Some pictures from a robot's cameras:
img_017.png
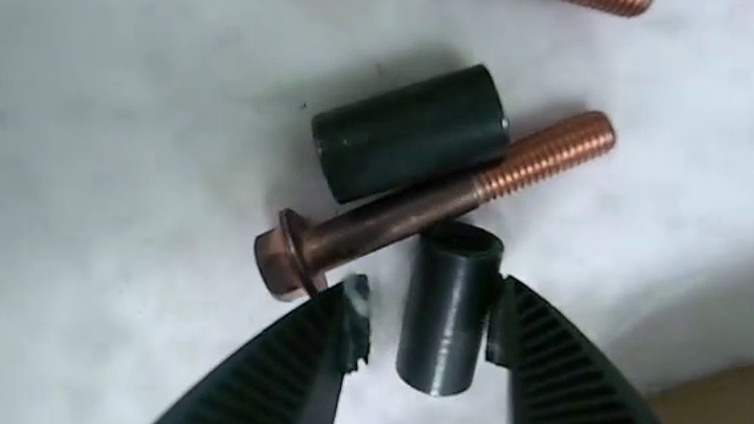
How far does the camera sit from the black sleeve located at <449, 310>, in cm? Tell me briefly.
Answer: That's 11.8 centimetres.
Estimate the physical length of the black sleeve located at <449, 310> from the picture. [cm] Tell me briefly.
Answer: 3.6 centimetres, roughly.
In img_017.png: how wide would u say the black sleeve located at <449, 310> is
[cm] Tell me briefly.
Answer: roughly 1.7 centimetres
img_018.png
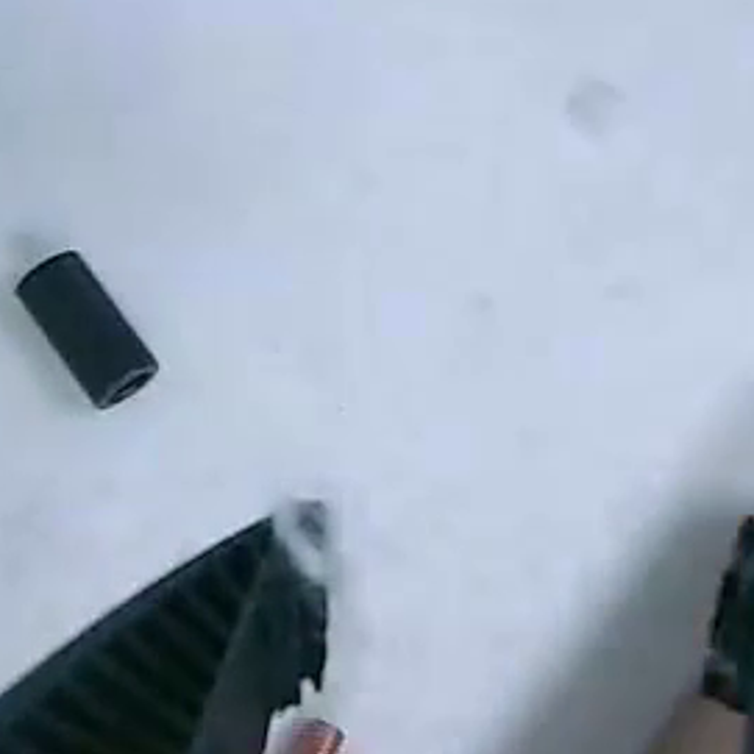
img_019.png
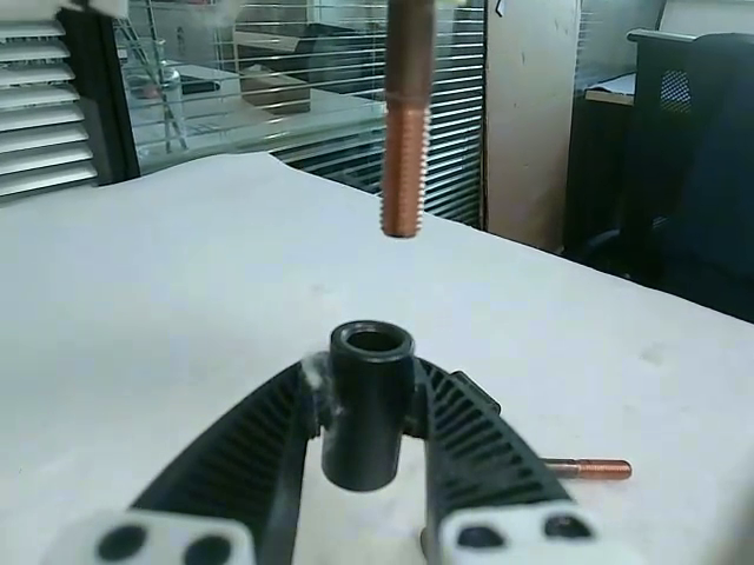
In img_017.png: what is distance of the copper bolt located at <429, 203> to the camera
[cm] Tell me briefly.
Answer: I'd estimate 11.5 centimetres.
